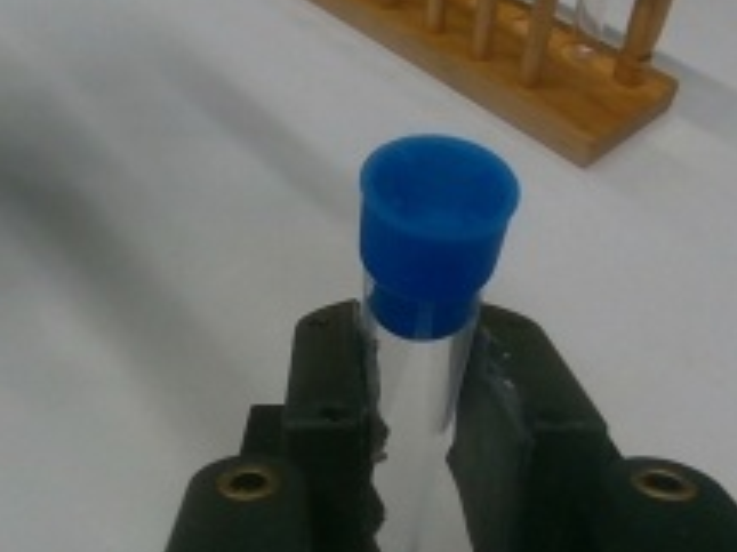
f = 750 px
<question>What distance separates the surface at (x=707, y=53) from the camera? (Unit: cm) Reply in plain English.</question>
<answer>Looking through the camera, the surface at (x=707, y=53) is about 39.8 centimeters away.</answer>
<question>What distance separates the surface at (x=320, y=368) from the camera? (Unit: cm) Reply in plain English.</question>
<answer>Looking through the camera, the surface at (x=320, y=368) is about 8.5 centimeters away.</answer>
<question>What distance separates the surface at (x=241, y=135) from the camera? (Unit: cm) Reply in plain English.</question>
<answer>Looking through the camera, the surface at (x=241, y=135) is about 34.1 centimeters away.</answer>
<question>What distance separates the surface at (x=200, y=447) from the camera? (Unit: cm) Reply in plain English.</question>
<answer>Looking through the camera, the surface at (x=200, y=447) is about 23.5 centimeters away.</answer>
